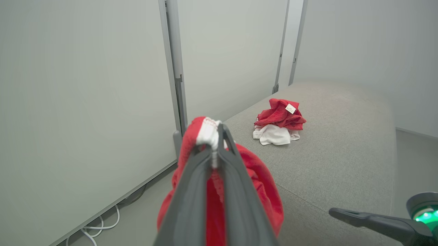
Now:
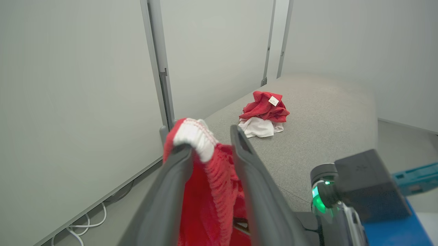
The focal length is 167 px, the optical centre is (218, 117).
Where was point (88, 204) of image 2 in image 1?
[103, 206]
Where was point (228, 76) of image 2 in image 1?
[240, 82]
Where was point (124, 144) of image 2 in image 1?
[139, 148]
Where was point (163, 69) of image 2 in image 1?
[179, 76]
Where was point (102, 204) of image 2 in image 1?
[115, 207]
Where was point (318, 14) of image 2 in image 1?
[332, 21]
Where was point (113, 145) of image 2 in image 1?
[129, 149]
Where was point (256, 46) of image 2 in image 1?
[268, 53]
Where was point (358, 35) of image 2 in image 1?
[373, 42]
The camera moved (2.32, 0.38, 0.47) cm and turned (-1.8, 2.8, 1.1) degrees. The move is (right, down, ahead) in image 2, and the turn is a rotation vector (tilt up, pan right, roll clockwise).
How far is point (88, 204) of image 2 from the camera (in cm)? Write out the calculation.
In image 1: (103, 206)
Lens distortion: too large to triangulate
Depth by eye ≈ 60.3 cm
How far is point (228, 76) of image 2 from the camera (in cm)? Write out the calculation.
In image 1: (240, 82)
Lens distortion: small
With the camera's turn undone = (240, 82) rotated by (1.8, -2.8, -1.1) degrees = (231, 76)
Shift in x = 231 − 228 = 3 px, too small to triangulate
Depth by eye ≈ 110.1 cm
